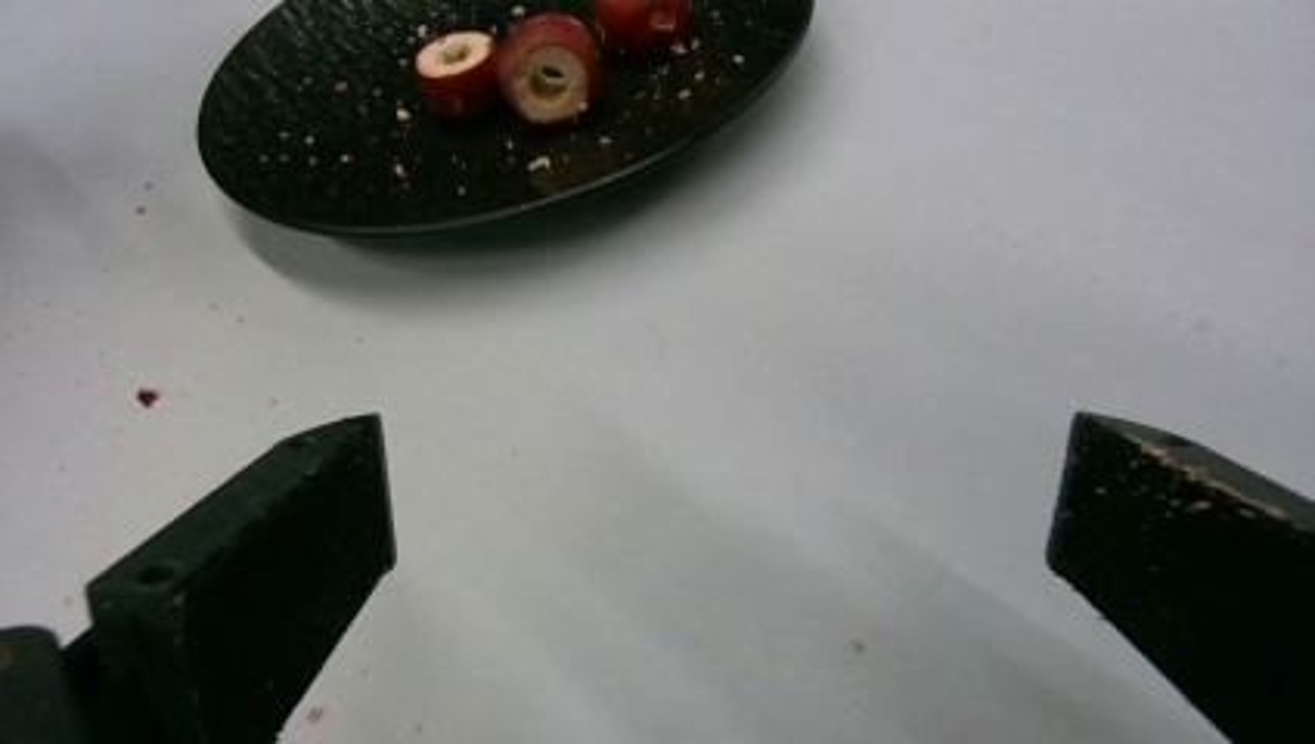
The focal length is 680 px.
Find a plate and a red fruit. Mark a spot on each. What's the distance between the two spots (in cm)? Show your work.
Plate: at (330, 150), depth ≈ 21.3 cm
Red fruit: at (550, 66), depth ≈ 19.4 cm
Offset across the image ≈ 7.5 cm
Depth offset = 21.3 - 19.4 = 1.9 cm
Distance = √(offset across the image² + depth offset²) = √(7.5² + 1.9²) = 7.7 cm
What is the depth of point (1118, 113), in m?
0.19
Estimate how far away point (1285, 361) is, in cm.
13.8
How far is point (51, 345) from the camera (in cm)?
19.9
